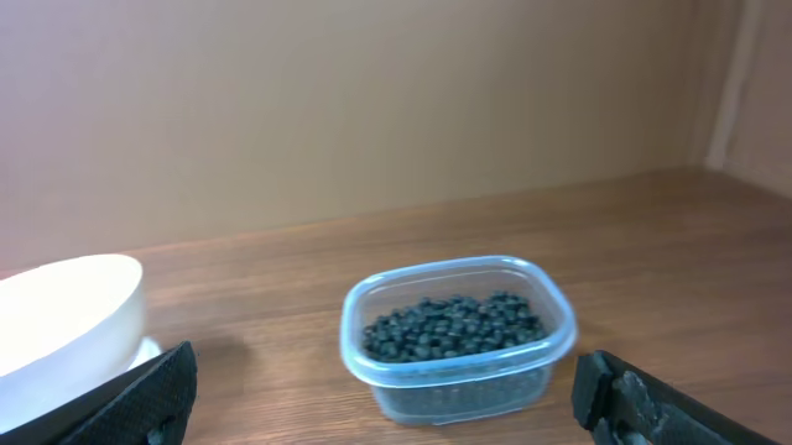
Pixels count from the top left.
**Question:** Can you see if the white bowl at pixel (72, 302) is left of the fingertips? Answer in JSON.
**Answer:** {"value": true}

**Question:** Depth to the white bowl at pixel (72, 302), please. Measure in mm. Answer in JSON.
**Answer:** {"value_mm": 376}

